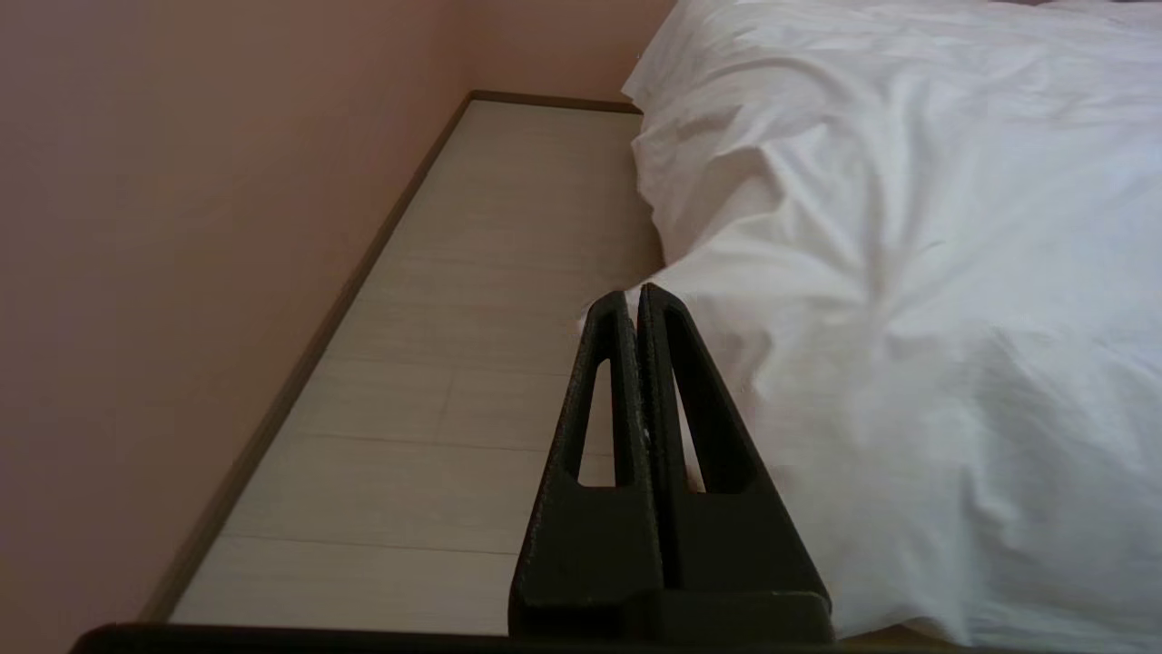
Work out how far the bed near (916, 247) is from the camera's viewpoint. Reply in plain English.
From the viewpoint of this photo, the bed near (916, 247) is 45.6 cm away.
